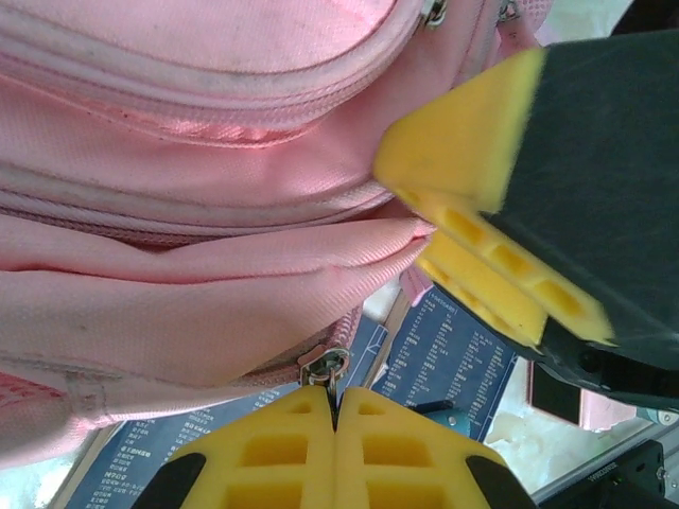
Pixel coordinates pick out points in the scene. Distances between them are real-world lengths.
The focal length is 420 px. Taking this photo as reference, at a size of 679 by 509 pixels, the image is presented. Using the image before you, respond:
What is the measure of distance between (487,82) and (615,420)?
0.365 m

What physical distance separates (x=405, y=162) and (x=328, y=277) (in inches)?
1.19

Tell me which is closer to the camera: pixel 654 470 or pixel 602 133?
pixel 602 133

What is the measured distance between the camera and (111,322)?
8.4 cm

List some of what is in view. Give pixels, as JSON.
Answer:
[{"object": "student bag", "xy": [159, 287]}]

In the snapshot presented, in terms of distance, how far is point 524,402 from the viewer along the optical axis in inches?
14.44

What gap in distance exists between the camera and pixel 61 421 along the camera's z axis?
87 millimetres

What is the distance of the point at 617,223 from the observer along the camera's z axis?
68 mm

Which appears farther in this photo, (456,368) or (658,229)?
(456,368)

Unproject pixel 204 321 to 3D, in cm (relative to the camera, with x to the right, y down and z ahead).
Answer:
(-2.7, 1.3, 8.8)

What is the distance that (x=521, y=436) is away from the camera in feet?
1.205

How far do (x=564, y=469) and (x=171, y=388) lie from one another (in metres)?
0.438

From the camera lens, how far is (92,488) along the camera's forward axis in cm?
21.5

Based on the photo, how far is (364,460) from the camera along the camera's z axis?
6.4 cm

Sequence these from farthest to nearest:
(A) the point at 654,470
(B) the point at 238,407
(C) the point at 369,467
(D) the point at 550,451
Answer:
(A) the point at 654,470
(D) the point at 550,451
(B) the point at 238,407
(C) the point at 369,467

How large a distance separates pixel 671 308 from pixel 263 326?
0.072 m

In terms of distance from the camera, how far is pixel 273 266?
0.091 metres

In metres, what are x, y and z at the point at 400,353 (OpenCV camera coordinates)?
(0.048, 0.067, 0.292)
